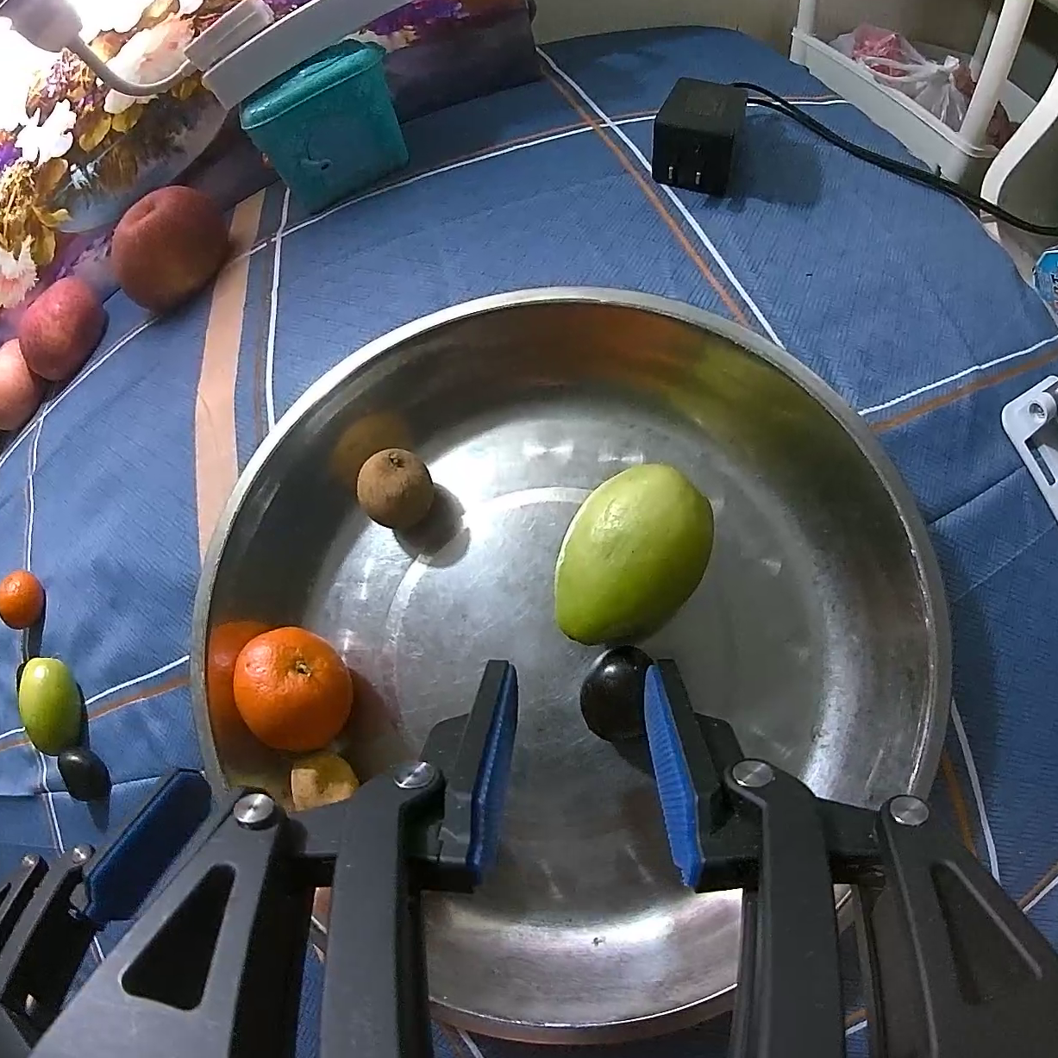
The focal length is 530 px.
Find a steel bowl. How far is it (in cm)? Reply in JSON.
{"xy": [810, 634], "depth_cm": 15.5}
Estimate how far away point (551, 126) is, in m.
0.241
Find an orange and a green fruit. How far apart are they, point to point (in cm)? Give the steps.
Orange: at (293, 688), depth: about 13.5 cm
Green fruit: at (638, 544), depth: about 13.3 cm
Gap in the image plane: about 10.7 cm
Depth gap = 13.5 - 13.3 = 0.2 cm
Distance = sqrt(gap in the image plane^2 + depth gap^2) = sqrt(10.7^2 + 0.2^2) = 10.7 cm
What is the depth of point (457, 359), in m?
0.171
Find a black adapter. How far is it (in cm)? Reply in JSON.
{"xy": [700, 120], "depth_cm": 17.9}
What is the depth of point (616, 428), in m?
0.180
